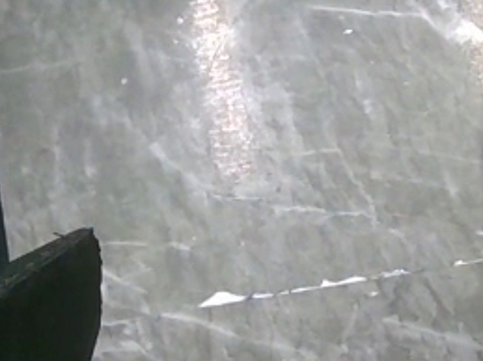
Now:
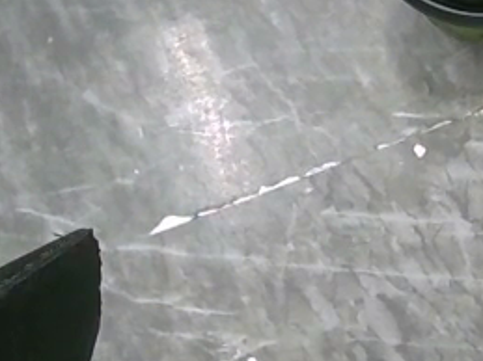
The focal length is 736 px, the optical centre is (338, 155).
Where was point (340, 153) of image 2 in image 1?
[413, 262]
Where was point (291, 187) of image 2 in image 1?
[356, 286]
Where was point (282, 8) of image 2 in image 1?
[377, 97]
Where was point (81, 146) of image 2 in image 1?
[139, 199]
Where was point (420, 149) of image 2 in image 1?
out of view
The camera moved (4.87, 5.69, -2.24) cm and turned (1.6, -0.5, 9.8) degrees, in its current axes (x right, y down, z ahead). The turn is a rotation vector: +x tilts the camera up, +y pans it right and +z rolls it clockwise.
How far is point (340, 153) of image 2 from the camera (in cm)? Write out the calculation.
Match in image 1: (413, 262)
Lens distortion: small
Corrected for the turn = (413, 262) rotated by (-1.6, 0.5, -9.8) degrees = (439, 268)
Shift in y = 268 − 153 = 115 px
Pixels from centre = 268 − 155 = 113 px
Depth = (focal length × move down − pixels from centre × move ahead) / shift = (736 × 5.69 − 113 × (-2.24)) / 115 = (4187.84 − (-253.12)) / 115 = 4440.96 / 115 = 38.6 cm
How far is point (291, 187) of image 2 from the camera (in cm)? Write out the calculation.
Match in image 1: (356, 286)
Lens distortion: small
Corrected for the turn = (356, 286) rotated by (-1.6, 0.5, -9.8) degrees = (386, 302)
Shift in y = 302 − 187 = 115 px
Pixels from centre = 302 − 155 = 147 px
Depth = (focal length × move down − pixels from centre × move ahead) / shift = (736 × 5.69 − 147 × (-2.24)) / 115 = (4187.84 − (-329.28)) / 115 = 4517.12 / 115 = 39.3 cm
